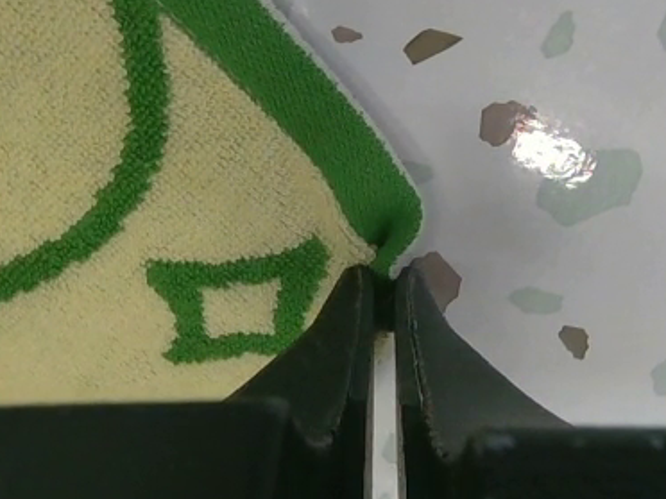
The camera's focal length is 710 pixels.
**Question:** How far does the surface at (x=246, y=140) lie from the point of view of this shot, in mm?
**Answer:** I'd say 134mm.

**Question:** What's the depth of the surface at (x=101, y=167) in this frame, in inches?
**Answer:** 5.5in or so.

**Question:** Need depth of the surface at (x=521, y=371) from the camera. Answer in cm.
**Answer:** 16.2cm from the camera.

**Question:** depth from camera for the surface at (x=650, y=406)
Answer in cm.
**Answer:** 16.4cm from the camera.

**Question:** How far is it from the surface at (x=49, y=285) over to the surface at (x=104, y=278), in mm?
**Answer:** Roughly 13mm in a straight line.

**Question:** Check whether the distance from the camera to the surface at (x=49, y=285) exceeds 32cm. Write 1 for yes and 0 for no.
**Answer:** 0

